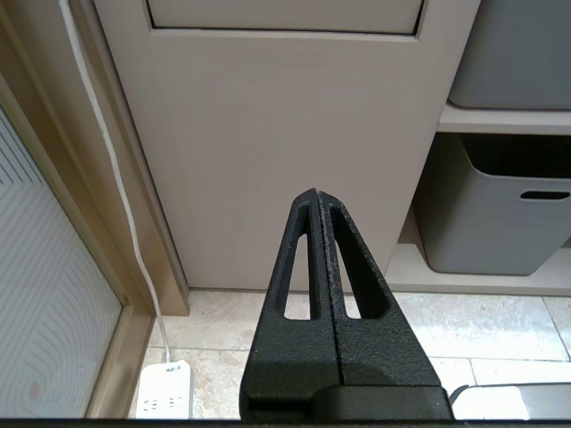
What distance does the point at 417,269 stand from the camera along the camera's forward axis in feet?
2.811

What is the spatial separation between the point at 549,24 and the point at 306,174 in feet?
1.155

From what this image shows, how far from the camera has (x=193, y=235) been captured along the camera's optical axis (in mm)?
745

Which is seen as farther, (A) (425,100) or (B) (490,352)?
(B) (490,352)

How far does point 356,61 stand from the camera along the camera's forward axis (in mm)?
459

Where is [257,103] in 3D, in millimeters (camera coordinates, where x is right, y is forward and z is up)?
(-37, 511, 145)

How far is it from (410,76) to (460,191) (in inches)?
11.48

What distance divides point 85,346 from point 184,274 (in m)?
0.266

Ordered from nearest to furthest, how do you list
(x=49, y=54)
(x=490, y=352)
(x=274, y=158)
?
(x=49, y=54)
(x=274, y=158)
(x=490, y=352)

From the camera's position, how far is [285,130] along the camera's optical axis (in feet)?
1.776

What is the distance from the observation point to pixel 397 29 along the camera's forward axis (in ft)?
1.440

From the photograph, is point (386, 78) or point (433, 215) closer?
point (386, 78)

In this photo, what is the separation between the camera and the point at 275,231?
0.717m

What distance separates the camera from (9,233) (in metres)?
0.441

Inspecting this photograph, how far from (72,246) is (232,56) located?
1.201 ft

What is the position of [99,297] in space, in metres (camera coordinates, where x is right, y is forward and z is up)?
(-0.323, 0.660, -0.144)

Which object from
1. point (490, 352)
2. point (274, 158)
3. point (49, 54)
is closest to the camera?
point (49, 54)

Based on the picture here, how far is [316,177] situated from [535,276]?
0.590 m

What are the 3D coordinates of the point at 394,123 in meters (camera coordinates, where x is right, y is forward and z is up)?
(0.145, 0.521, 0.121)

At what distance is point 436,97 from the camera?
1.595 ft

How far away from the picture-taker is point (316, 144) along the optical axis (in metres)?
0.556

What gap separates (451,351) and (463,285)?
0.496 ft

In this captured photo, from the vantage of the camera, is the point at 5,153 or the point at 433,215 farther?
the point at 433,215
